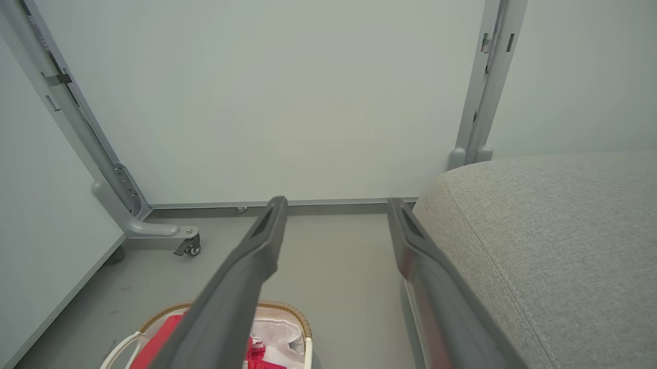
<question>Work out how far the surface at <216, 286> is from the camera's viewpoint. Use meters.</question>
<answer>0.069 m</answer>
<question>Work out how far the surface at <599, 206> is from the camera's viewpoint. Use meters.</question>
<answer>0.268 m</answer>
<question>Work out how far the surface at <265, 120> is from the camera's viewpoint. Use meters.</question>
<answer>0.646 m</answer>
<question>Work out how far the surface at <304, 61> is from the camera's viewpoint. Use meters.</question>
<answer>0.563 m</answer>
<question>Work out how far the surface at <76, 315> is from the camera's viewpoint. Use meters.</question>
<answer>0.600 m</answer>
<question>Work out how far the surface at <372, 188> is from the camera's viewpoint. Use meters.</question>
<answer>0.753 m</answer>
